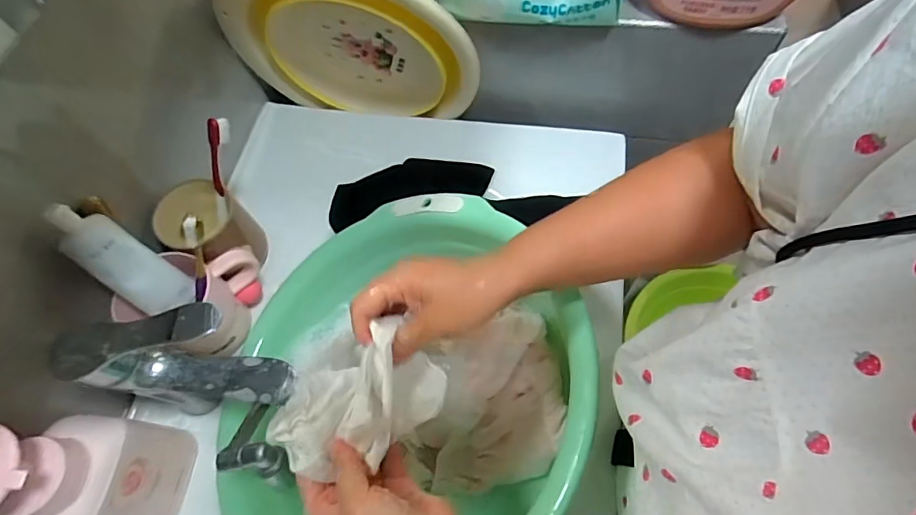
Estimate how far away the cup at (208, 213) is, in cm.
51.4
